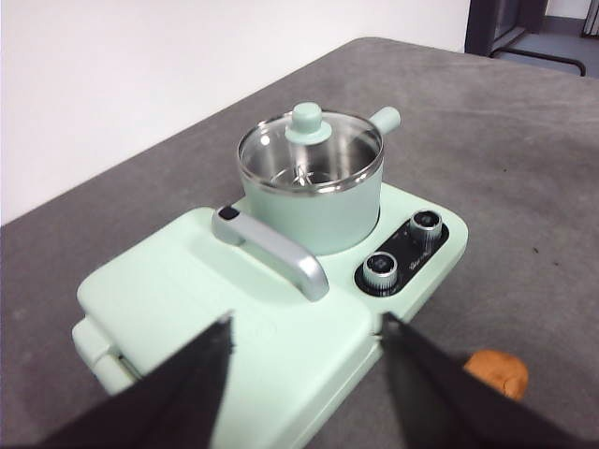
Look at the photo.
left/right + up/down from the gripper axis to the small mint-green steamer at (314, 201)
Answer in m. right 0.007m and down 0.050m
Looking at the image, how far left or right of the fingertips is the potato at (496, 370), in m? right 0.166m
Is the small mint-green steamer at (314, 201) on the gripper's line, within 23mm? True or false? false
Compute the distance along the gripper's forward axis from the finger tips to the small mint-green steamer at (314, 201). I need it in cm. 28.4cm
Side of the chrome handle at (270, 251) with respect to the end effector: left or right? left
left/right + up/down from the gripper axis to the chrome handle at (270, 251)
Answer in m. left 0.033m and down 0.082m
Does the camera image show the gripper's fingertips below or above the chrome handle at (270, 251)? below
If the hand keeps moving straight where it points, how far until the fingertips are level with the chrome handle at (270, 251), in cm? 23.9cm
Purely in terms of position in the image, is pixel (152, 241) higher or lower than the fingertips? higher
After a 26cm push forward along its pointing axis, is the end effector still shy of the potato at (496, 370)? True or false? false
